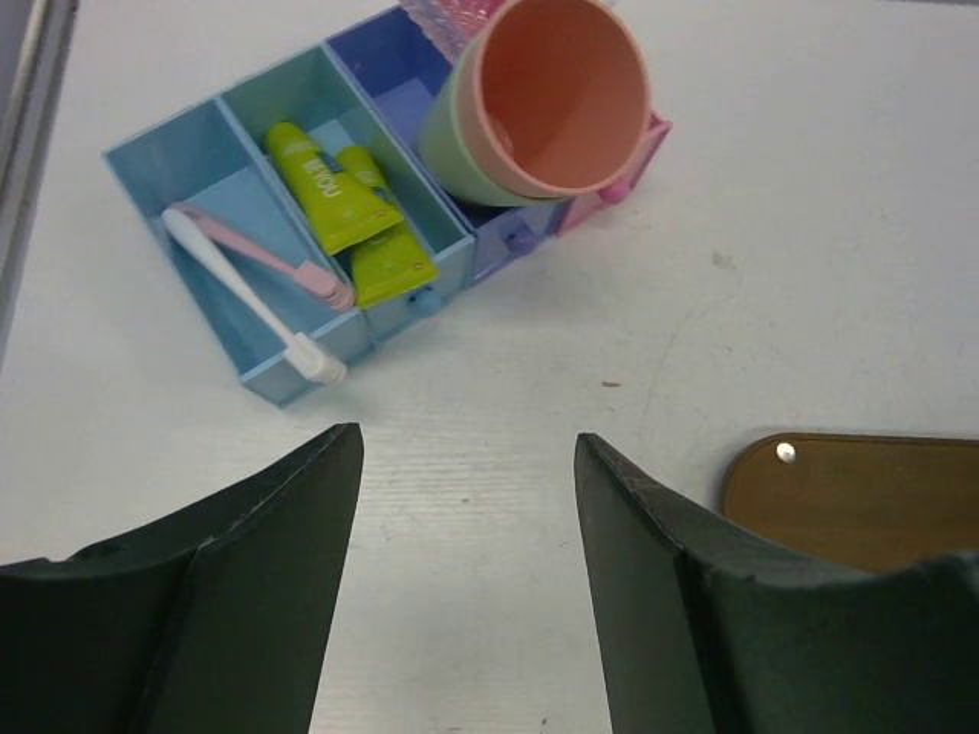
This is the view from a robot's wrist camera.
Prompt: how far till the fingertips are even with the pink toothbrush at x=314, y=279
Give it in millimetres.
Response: 151 millimetres

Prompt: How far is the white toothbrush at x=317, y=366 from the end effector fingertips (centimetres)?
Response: 16.8 centimetres

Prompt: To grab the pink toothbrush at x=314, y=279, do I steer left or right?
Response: left

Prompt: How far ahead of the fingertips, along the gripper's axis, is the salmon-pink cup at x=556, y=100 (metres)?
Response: 0.239 metres

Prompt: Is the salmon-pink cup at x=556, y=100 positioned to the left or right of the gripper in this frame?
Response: right

